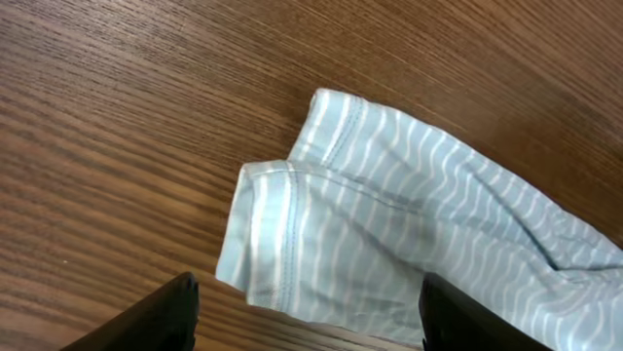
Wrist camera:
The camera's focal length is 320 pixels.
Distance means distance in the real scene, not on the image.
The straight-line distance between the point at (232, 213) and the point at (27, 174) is 4 inches.
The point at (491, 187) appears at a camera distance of 7 inches.
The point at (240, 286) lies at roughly 7 inches from the camera.
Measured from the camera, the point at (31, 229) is 6 inches away.
